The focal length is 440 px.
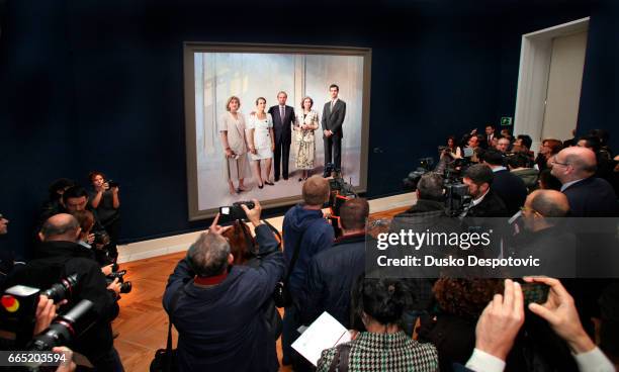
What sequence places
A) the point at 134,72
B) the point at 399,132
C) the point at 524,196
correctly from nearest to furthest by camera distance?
the point at 524,196 → the point at 134,72 → the point at 399,132

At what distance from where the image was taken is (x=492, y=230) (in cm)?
340

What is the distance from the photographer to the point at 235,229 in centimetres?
247

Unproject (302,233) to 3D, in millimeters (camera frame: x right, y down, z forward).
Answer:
(-43, 307, 2873)

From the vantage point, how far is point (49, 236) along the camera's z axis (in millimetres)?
2406

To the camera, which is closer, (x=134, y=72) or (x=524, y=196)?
(x=524, y=196)

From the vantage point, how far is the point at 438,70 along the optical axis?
25.8 ft

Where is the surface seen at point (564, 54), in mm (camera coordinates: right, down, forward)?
(4479, -2315, 7723)

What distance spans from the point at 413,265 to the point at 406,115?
525 cm

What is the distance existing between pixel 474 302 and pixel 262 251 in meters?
1.14

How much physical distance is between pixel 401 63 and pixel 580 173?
4502 millimetres

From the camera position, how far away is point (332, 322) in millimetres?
1912

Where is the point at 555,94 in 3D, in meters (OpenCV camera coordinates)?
(4.49, -1.67, 8.02)

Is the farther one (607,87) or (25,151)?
(607,87)

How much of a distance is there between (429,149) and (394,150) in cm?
81

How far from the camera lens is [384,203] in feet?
25.8

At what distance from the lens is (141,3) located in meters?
5.17

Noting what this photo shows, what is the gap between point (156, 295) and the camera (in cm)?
470

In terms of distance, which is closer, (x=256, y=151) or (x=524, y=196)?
(x=524, y=196)

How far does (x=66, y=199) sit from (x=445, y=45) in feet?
21.9

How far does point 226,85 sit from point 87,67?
64.5 inches

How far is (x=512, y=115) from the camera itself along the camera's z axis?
8.45 meters

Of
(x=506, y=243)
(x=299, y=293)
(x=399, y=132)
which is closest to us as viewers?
(x=299, y=293)
